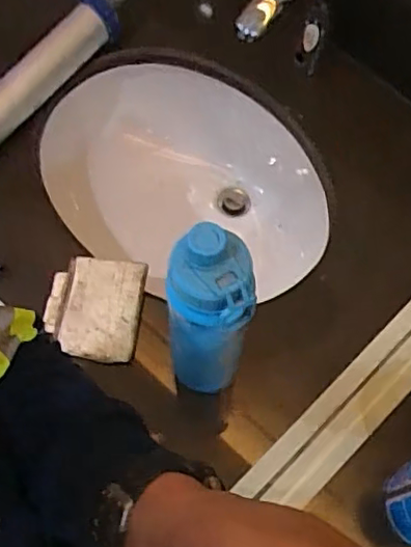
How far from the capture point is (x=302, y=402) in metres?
0.70

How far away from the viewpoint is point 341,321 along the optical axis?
0.77 metres

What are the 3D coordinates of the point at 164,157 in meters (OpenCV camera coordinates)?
(-0.067, -0.176, 1.047)

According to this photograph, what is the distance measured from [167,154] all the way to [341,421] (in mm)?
543

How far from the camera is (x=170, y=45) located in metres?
0.94

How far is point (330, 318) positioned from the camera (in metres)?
0.77

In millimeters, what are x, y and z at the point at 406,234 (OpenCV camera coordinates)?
(265, -44, 837)

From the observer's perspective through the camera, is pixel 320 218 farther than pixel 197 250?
Yes

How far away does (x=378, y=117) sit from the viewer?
94.3cm

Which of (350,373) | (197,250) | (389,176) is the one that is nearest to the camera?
(197,250)

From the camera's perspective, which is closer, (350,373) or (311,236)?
(350,373)

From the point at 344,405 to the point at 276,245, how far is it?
40.8 cm

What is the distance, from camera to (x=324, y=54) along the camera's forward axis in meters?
0.91

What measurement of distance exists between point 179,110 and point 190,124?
27mm

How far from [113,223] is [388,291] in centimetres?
49.3

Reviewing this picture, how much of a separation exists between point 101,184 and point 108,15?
0.811ft

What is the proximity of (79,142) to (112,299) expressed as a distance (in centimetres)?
36.4

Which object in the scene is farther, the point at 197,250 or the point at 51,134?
the point at 51,134

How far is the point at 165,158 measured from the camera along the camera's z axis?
3.440 feet

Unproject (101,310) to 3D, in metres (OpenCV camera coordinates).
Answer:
(-0.127, 0.050, 0.751)

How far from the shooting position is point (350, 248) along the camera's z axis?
827 mm

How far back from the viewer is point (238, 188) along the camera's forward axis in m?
1.06

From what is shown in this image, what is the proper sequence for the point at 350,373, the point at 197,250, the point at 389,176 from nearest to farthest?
1. the point at 197,250
2. the point at 350,373
3. the point at 389,176
